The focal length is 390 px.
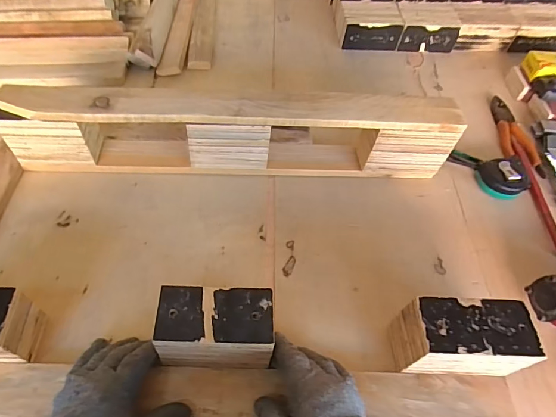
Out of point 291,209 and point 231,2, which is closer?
point 291,209

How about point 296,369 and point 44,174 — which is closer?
point 296,369

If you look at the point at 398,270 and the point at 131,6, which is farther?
the point at 131,6

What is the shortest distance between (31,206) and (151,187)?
0.171 metres

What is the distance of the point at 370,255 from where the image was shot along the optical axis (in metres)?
0.555

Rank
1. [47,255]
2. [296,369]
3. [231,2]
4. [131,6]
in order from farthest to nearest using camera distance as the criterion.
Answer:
[231,2]
[131,6]
[47,255]
[296,369]

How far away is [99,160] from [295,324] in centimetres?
38.4

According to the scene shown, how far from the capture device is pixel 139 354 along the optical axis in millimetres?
381

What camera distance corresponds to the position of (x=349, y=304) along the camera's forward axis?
1.665 ft

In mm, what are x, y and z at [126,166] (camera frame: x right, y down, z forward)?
(-239, -66, 591)

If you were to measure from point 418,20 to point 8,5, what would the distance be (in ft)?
2.668

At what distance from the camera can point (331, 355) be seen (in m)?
0.457

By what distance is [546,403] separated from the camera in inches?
18.45

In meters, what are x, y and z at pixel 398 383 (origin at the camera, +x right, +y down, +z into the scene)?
(0.130, 0.191, 0.434)

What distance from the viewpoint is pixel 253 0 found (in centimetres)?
94.0

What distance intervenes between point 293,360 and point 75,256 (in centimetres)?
32.2

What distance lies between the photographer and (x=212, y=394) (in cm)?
40.4

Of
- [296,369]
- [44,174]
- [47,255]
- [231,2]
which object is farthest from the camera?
[231,2]

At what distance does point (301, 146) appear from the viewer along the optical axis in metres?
0.646

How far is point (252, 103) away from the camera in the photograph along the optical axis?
1.745 ft

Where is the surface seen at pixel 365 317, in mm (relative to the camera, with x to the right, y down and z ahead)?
(108, 138, 498)

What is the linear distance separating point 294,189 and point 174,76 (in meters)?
0.350

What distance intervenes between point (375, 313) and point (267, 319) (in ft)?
0.579
